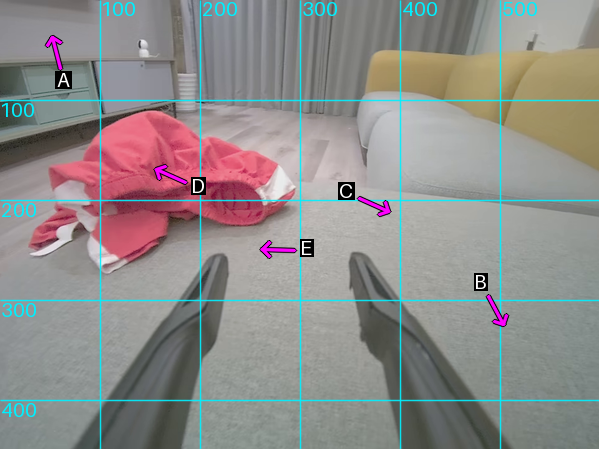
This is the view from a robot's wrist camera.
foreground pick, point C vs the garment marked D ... The garment marked D.
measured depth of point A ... 1918mm.
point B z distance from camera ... 225mm.
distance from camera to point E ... 296mm.
